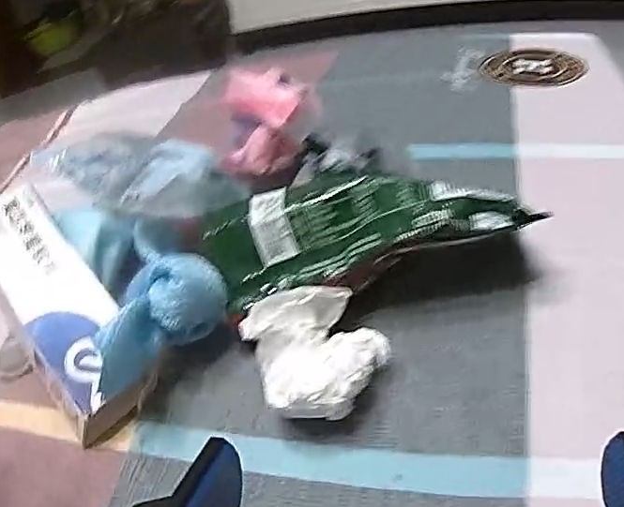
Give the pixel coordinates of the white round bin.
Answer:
No white round bin in view, so I can't say.
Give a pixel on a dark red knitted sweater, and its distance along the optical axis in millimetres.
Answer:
There isn't a dark red knitted sweater in this view.
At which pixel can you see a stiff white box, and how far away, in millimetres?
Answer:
51,285, 246 mm
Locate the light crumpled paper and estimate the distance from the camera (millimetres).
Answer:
323,360, 195 mm
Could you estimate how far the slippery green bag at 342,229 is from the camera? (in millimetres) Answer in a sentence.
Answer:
It's roughly 233 mm from the lens.
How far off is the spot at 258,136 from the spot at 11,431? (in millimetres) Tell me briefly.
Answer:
Somewhere around 204 mm.
